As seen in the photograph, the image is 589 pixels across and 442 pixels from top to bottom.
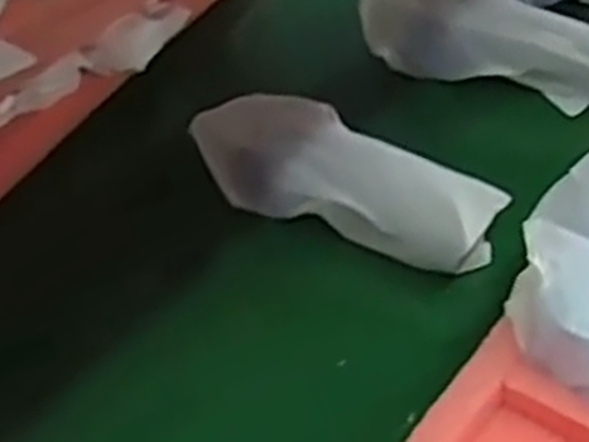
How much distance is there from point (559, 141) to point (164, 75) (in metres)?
0.302

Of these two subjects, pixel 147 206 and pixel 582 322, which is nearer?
pixel 582 322

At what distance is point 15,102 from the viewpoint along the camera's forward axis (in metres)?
0.690

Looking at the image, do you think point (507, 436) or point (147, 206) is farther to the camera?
point (147, 206)

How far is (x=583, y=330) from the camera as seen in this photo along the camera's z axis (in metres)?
0.474

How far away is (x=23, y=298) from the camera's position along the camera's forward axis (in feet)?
2.521

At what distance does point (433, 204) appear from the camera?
57.0 cm

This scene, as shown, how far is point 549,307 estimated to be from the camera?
48.0 cm

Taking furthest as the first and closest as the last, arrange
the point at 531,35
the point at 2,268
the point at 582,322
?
the point at 2,268
the point at 531,35
the point at 582,322

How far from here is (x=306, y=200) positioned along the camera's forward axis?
600 millimetres

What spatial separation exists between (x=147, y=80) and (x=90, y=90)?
0.077 metres

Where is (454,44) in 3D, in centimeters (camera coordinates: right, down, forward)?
(10.8, -12.0, 68.3)

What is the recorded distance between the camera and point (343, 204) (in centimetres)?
58.8

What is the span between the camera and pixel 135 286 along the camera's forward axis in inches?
31.40

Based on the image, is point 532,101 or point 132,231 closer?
point 532,101

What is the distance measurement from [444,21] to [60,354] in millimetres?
372

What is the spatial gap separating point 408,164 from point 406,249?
5.0 cm

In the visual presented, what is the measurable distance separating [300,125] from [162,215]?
226 mm

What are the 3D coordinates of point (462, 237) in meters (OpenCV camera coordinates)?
(0.094, 0.009, 0.567)

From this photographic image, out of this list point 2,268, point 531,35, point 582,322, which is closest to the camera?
point 582,322

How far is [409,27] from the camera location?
69.7 centimetres

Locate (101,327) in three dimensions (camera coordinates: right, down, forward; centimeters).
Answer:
(-14.5, 8.0, 78.9)

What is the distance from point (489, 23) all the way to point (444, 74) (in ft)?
0.166
